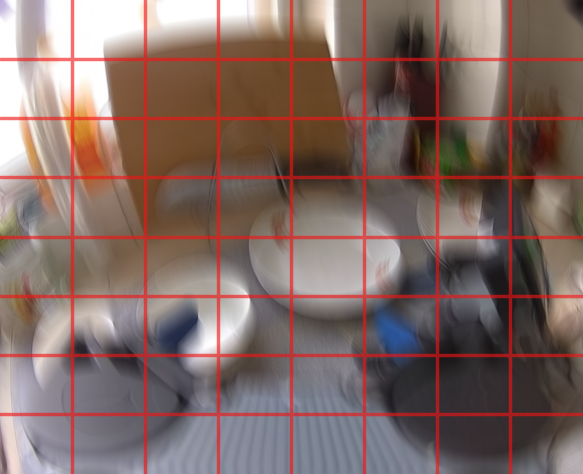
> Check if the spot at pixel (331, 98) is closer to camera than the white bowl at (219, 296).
no
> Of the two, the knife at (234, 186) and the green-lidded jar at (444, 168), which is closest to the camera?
the knife
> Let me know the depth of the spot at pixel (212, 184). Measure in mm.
roughly 337mm
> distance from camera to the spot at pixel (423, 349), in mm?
roughly 77mm
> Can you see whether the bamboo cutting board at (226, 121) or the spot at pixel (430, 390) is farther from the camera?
the bamboo cutting board at (226, 121)
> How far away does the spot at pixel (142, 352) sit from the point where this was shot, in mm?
roughly 74mm
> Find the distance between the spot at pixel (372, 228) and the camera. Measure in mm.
roughly 354mm
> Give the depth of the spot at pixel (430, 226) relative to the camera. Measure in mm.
roughly 369mm
